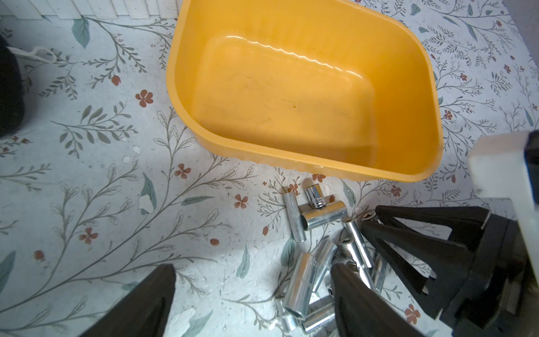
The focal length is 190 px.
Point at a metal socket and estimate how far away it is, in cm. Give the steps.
Pixel: (300, 287)
Edges: (290, 282), (311, 288)
Apparent size = sqrt((311 - 290)**2 + (288 - 282)**2) = 22 px
Actual size ~ 1.9 cm
Distance from the camera = focal length * actual size / apparent size = 190 * 1.9 / 22 = 16.4 cm
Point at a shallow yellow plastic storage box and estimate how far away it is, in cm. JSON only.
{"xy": [300, 83], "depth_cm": 22.4}
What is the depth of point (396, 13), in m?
0.303
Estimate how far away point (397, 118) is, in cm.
22.2
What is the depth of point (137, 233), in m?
0.162
